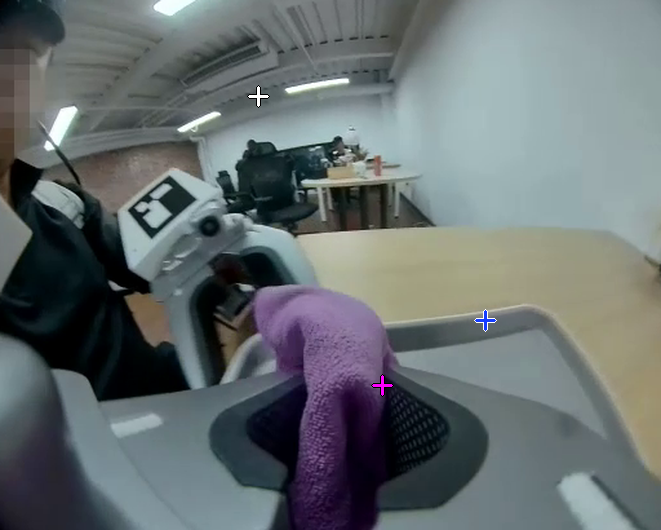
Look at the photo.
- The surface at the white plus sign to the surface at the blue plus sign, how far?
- 514.1 centimeters
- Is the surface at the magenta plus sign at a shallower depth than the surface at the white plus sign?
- Yes
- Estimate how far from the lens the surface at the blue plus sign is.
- 12.6 centimeters
